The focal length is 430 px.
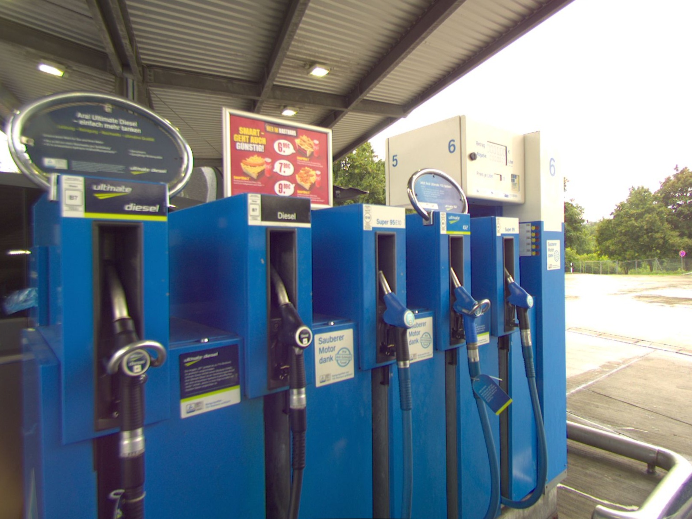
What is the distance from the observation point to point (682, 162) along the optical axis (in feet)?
167

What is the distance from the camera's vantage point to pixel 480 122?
5.69 feet

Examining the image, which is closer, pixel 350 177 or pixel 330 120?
pixel 330 120

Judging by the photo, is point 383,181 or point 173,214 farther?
point 383,181

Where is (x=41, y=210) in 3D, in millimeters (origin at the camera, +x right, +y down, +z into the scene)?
(-1346, -209, 1964)

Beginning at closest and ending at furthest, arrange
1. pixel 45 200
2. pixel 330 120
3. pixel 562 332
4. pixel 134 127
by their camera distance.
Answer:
pixel 134 127 → pixel 330 120 → pixel 45 200 → pixel 562 332

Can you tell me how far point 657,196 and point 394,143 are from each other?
58.7 metres

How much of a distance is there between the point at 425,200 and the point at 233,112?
0.75 meters

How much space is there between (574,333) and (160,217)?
28.8ft

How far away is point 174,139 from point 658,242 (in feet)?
190

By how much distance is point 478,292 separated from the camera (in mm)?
17480

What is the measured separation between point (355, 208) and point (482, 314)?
9.92 metres

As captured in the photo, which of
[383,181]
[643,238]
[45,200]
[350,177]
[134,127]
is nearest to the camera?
[134,127]

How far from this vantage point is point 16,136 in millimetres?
13125

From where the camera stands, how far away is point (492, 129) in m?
1.66

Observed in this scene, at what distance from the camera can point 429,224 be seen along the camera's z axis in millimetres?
1637

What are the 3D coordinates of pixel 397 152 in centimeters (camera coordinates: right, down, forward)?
(27, -53, 221)

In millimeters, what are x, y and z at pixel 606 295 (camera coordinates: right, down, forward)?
(10201, 1362, 16382)

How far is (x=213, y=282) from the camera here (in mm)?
2437

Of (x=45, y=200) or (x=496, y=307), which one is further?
(x=496, y=307)

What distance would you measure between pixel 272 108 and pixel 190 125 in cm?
54

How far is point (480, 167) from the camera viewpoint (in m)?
1.98

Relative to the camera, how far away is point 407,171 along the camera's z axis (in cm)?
203
